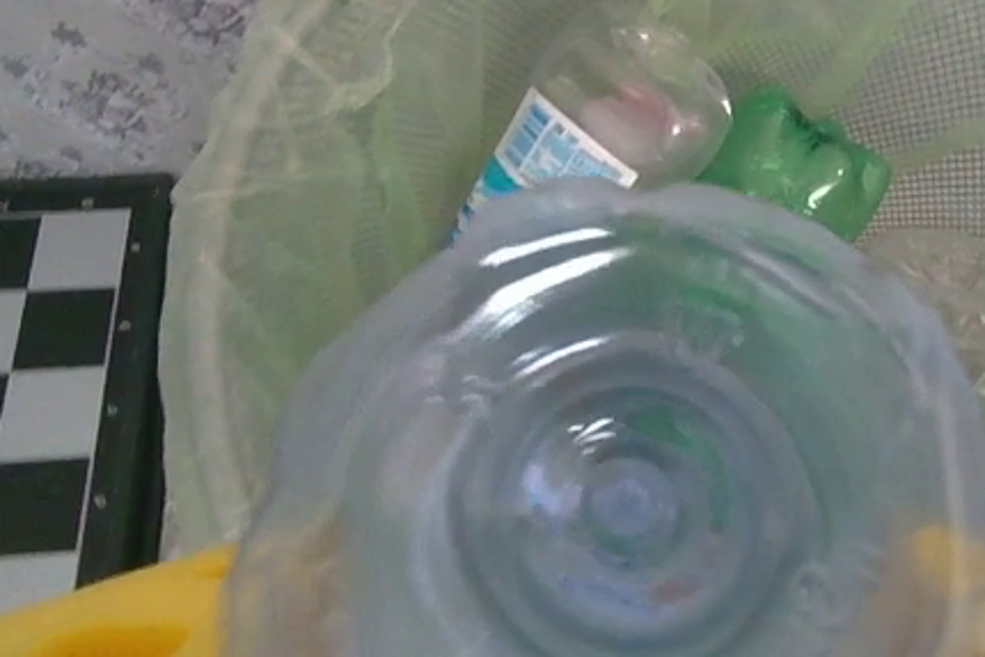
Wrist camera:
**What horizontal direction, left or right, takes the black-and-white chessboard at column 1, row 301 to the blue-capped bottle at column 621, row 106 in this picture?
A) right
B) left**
A

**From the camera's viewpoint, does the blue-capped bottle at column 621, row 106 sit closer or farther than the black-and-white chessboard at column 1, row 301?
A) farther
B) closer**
B

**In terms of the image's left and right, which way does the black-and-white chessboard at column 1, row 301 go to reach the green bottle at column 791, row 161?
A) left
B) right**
B

